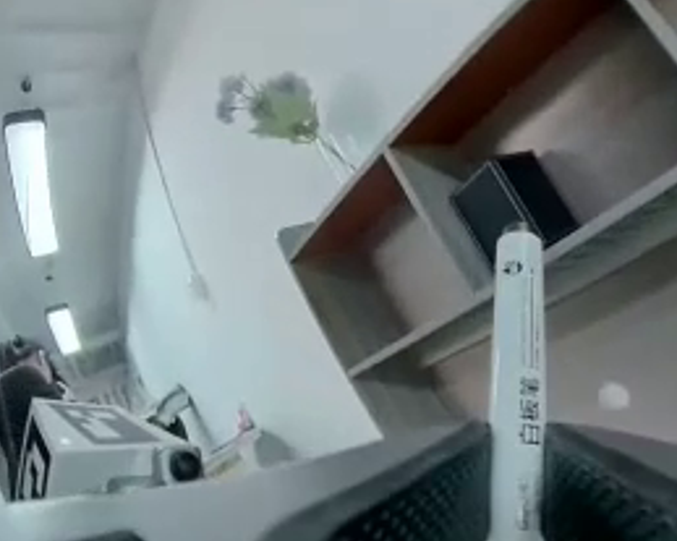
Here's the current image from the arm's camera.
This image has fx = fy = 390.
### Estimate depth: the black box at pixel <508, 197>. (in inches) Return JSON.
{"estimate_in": 14}

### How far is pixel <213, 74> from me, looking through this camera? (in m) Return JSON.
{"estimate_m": 1.13}

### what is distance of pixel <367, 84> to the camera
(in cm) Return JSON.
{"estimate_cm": 64}

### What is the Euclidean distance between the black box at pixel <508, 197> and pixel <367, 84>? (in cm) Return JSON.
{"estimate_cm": 39}

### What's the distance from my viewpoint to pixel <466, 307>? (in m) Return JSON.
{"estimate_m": 0.40}

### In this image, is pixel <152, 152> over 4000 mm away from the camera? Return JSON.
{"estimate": false}

